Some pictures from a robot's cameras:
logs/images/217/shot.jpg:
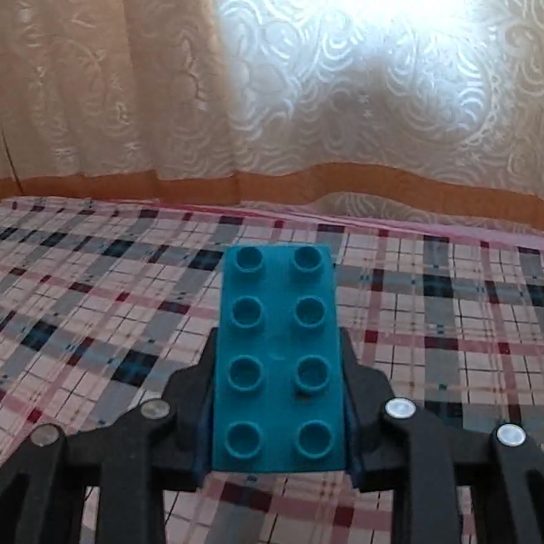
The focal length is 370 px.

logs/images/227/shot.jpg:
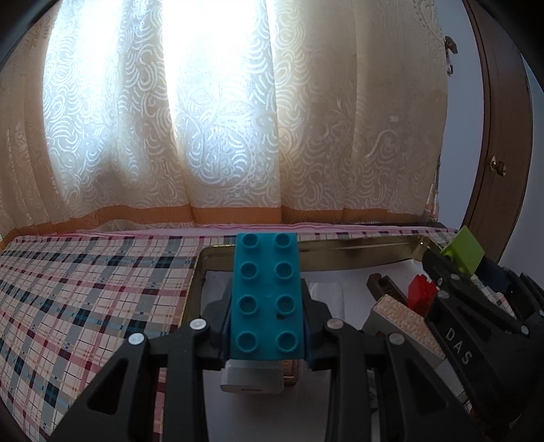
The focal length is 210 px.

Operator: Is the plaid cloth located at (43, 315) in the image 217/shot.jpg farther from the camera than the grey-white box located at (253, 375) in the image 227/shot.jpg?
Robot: yep
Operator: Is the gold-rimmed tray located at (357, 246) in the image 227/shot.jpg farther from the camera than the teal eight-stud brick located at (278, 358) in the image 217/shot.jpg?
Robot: yep
